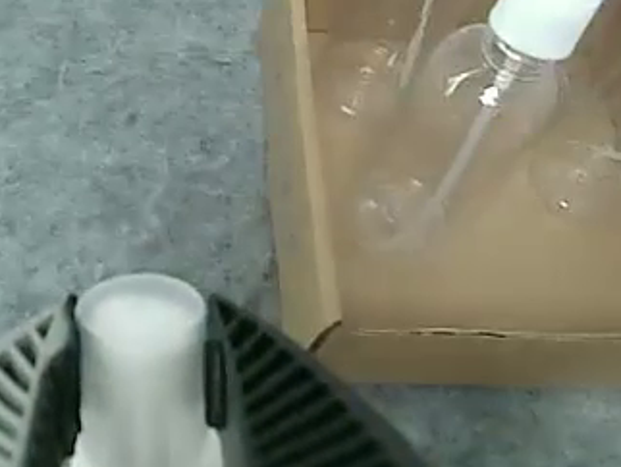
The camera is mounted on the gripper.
### Find which of the spot at pixel (481,232) and the spot at pixel (483,99) lies farther from the camera.
the spot at pixel (481,232)

### Guess how far the spot at pixel (18,39) is from the lens.
0.331 metres

### Length of the straight line joining the spot at pixel (70,143) and the spot at pixel (170,4)?
0.082 metres

### So how far away from us is the spot at pixel (70,143) in this picture?
0.311 metres

### How far is the spot at pixel (483,99) away from the spot at pixel (427,267)?
0.085 metres

### What's the depth of the spot at pixel (456,381) in this frame?
0.286 metres

### Find the distance between the spot at pixel (18,39) and the spot at pixel (456,381).
0.207 metres

